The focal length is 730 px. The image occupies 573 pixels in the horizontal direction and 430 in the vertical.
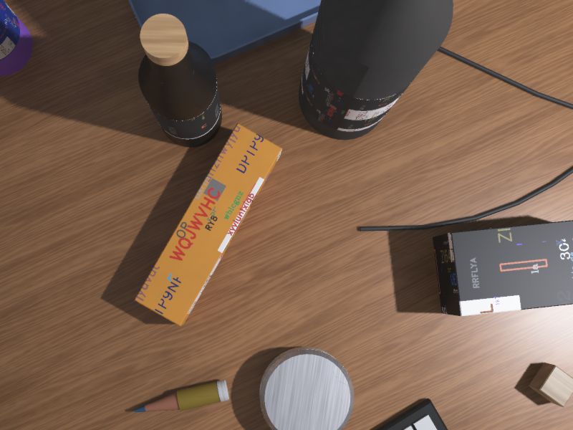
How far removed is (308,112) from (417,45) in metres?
0.22

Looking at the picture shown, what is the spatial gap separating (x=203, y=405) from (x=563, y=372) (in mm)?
333

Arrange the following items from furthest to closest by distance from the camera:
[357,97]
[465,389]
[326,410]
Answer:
[465,389], [326,410], [357,97]

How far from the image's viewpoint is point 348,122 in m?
0.64

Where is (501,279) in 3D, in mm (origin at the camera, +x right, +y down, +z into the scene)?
(189, 56, 641)

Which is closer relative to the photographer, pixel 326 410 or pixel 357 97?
pixel 357 97

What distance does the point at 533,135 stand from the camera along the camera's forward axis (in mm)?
723

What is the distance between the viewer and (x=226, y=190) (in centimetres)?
66.5

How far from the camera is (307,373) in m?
0.66

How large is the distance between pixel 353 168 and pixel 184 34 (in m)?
0.28

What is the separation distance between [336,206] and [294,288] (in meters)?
0.09

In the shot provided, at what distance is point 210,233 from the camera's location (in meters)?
0.66

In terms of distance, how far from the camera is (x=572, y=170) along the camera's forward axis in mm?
717

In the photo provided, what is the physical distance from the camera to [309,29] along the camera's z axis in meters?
0.72

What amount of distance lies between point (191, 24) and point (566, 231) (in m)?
0.40

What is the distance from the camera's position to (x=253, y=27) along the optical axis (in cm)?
71.6

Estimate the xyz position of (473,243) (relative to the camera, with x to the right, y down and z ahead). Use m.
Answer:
(0.165, 0.025, 0.643)

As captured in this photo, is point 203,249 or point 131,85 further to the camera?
point 131,85

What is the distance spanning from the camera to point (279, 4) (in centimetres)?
72.0

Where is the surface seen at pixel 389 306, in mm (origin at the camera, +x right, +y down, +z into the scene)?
(98, 87, 700)

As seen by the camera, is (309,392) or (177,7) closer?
(309,392)

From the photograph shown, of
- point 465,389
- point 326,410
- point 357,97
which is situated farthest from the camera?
point 465,389

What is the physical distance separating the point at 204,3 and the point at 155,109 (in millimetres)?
190
